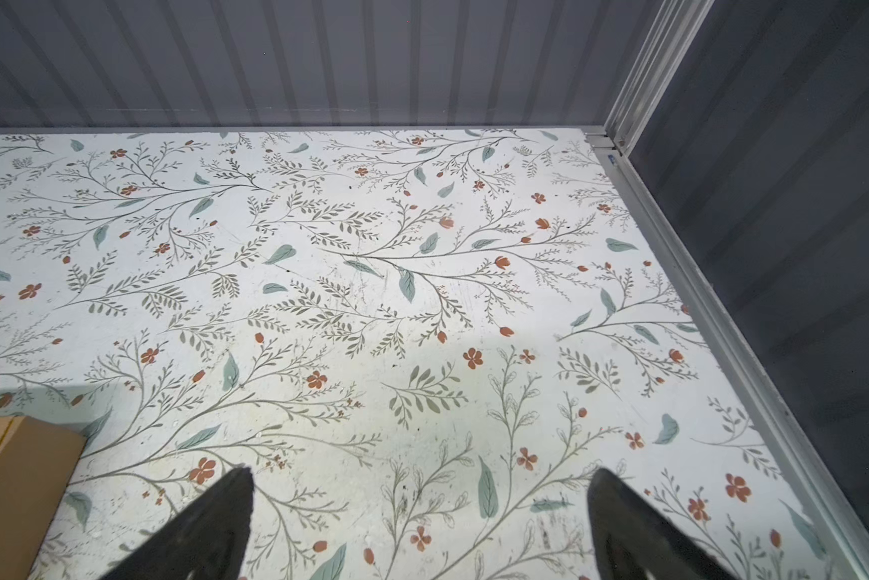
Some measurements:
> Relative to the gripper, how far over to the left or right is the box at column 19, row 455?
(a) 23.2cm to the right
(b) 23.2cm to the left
b
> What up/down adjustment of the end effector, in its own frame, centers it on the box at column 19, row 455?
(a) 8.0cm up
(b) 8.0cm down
b
